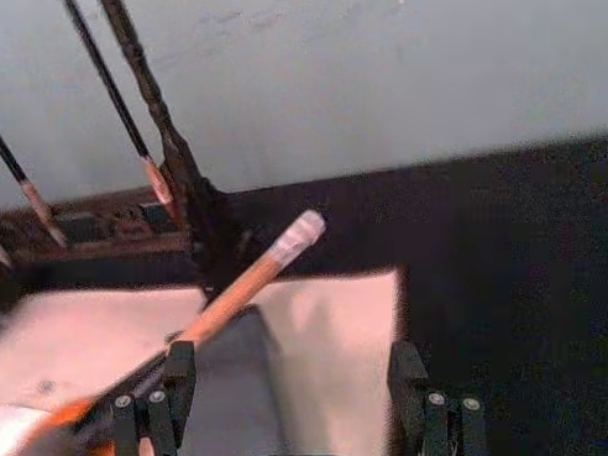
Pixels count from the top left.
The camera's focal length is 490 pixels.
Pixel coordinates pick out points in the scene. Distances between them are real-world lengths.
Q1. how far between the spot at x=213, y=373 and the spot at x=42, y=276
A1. approx. 33.4 cm

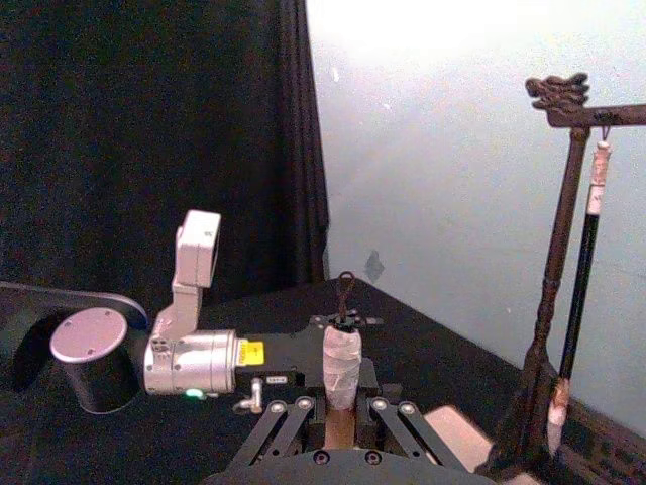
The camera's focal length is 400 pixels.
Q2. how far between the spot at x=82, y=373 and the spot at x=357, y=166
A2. approx. 65.5 cm

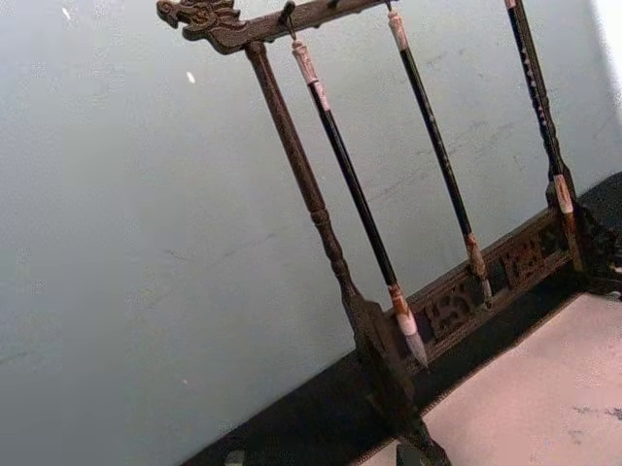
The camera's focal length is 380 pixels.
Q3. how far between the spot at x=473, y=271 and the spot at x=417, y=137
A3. approx. 21.0 cm

